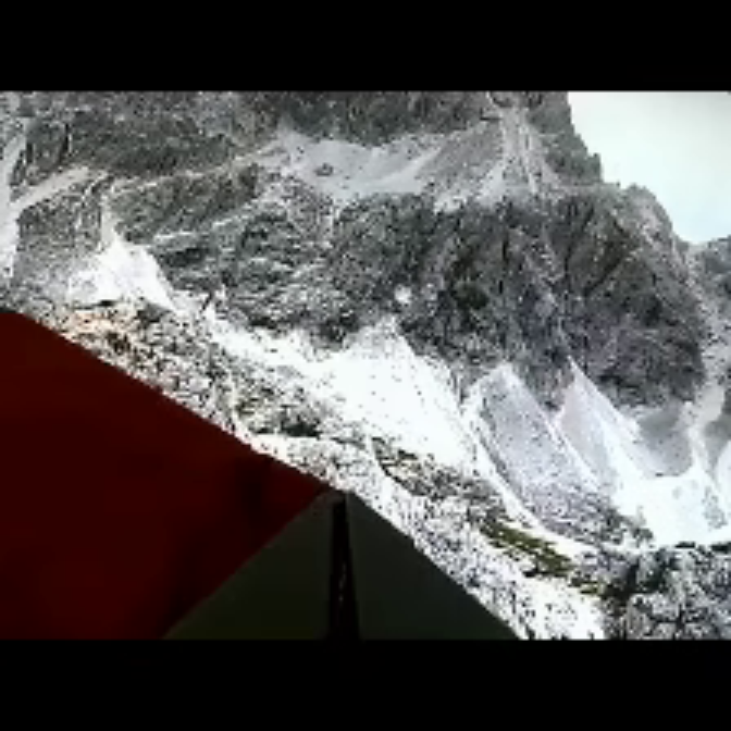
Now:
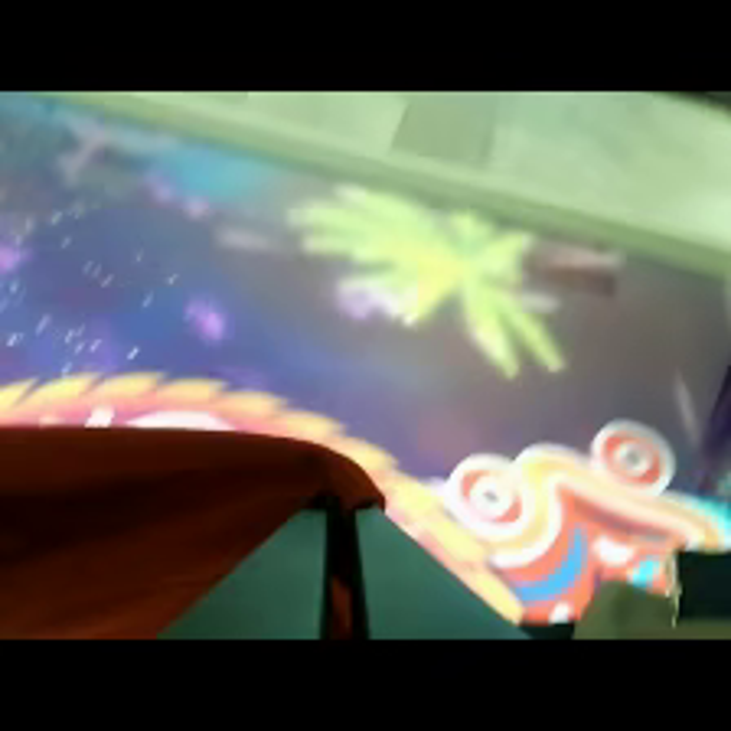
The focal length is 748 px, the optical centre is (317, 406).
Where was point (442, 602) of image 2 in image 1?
on the gripper
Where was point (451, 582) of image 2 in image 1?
on the gripper
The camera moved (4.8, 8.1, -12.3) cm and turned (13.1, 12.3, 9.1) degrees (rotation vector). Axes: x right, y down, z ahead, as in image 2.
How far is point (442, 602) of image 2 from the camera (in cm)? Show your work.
In image 1: it moves with the camera, so can't triangulate
Depth by eye ~ 13.5 cm
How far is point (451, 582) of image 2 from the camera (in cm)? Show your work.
In image 1: it moves with the camera, so can't triangulate
Depth by eye ~ 13.8 cm
